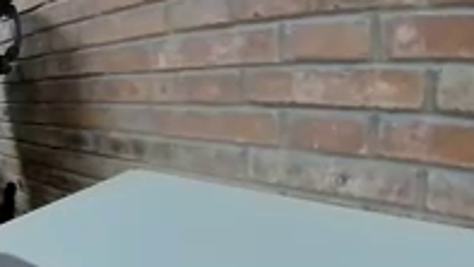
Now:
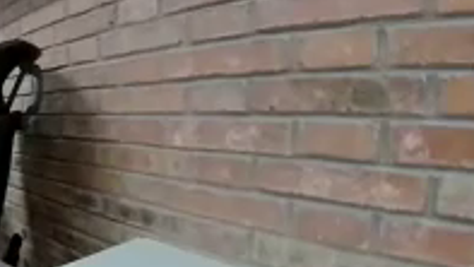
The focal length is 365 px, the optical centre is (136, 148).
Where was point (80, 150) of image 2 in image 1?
[65, 89]
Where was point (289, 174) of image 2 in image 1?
[280, 82]
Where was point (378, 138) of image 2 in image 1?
[370, 34]
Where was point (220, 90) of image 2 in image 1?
[201, 3]
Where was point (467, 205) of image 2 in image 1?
[469, 98]
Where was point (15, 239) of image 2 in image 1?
[9, 188]
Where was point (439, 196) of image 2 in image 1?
[438, 90]
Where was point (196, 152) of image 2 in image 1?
[182, 72]
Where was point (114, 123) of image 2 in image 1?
[96, 55]
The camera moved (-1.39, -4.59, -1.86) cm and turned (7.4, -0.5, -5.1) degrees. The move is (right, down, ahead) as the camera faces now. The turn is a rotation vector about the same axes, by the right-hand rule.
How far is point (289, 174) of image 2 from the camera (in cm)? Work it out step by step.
In image 1: (280, 82)
Lens distortion: too large to triangulate
Depth: about 48.2 cm
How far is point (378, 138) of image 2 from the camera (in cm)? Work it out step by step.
In image 1: (370, 34)
Lens distortion: too large to triangulate
Depth: about 39.3 cm
